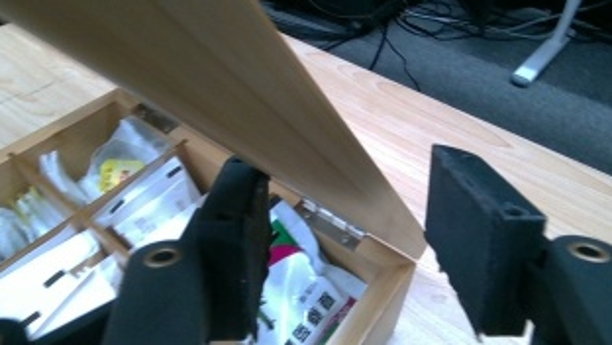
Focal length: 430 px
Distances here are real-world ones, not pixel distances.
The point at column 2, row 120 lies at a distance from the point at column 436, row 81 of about one hundred forty-one centimetres.
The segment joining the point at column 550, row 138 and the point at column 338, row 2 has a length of eighty-eight centimetres.
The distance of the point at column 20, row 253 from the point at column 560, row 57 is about one hundred ninety-one centimetres.
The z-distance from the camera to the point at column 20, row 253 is twenty centimetres.
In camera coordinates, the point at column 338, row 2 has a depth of one hundred fifty-eight centimetres.
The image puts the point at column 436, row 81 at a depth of one hundred fifty-four centimetres.
